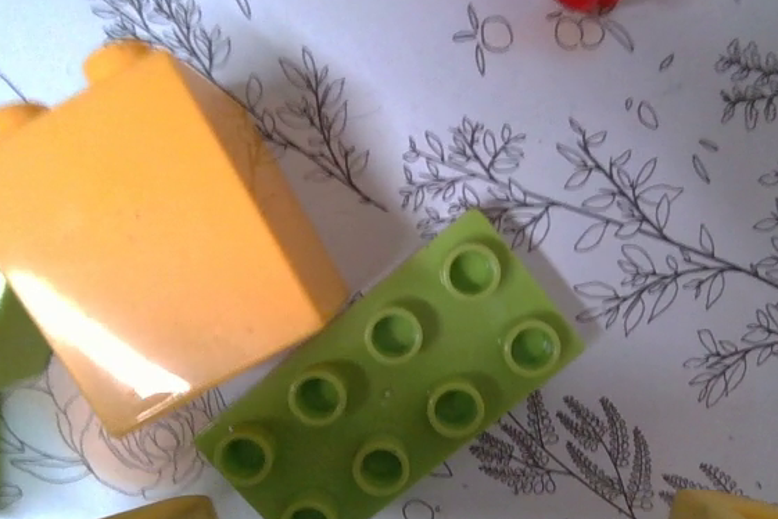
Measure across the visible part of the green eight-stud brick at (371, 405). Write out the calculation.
Physical span ≈ 6.3 cm
Edges: (250, 504), (530, 277)
Span in pixels = √((530 - 250)² + (504 - 277)²) = 360 px
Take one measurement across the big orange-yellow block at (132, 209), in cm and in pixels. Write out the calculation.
Physical span ≈ 3.8 cm
Edges: (68, 98), (230, 377)
Span in pixels = √((230 - 68)² + (377 - 98)²) = 323 px
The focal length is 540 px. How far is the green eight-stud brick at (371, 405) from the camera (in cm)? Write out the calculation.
Depth = focal length · physical span / span in pixels = 540 · 6.3 / 360 = 9.4 cm
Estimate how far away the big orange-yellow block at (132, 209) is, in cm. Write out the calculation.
Depth = focal length · physical span / span in pixels = 540 · 3.8 / 323 = 6.4 cm
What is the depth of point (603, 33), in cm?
9.5
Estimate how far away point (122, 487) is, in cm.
10.3
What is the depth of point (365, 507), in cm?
9.6
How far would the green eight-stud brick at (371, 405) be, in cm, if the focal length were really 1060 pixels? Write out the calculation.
Depth = focal length · physical span / span in pixels = 1060 · 6.3 / 360 = 18.6 cm
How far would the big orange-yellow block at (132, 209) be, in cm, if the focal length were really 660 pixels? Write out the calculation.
Depth = focal length · physical span / span in pixels = 660 · 3.8 / 323 = 7.8 cm
